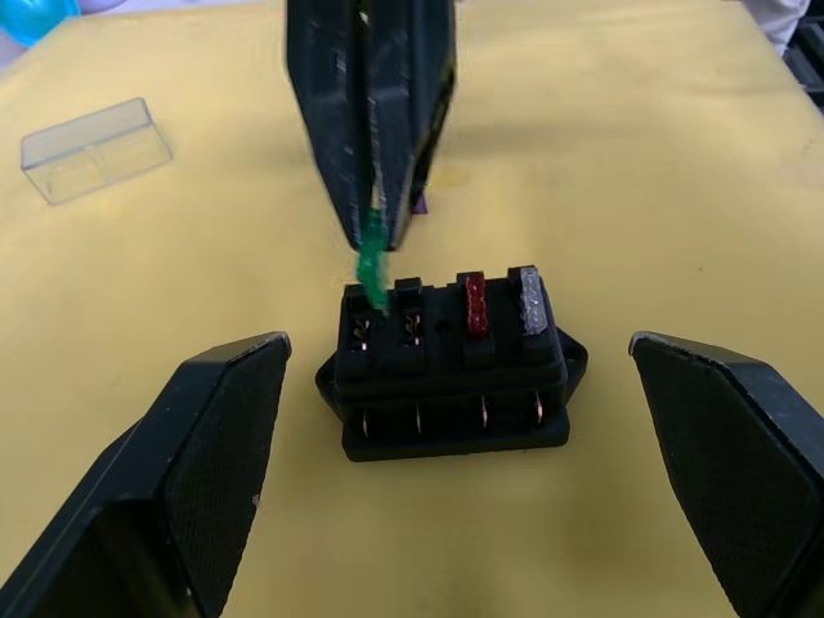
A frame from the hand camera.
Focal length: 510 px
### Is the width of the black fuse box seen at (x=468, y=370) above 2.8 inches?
no

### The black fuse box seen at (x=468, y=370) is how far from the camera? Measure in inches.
The camera is 5.1 inches from the black fuse box seen at (x=468, y=370).

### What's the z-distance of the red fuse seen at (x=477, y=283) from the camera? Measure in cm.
Its depth is about 13.6 centimeters.

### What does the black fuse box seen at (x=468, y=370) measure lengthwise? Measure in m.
Around 0.080 meters long.

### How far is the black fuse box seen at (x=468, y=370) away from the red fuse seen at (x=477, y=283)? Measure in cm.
roughly 2.4 centimeters

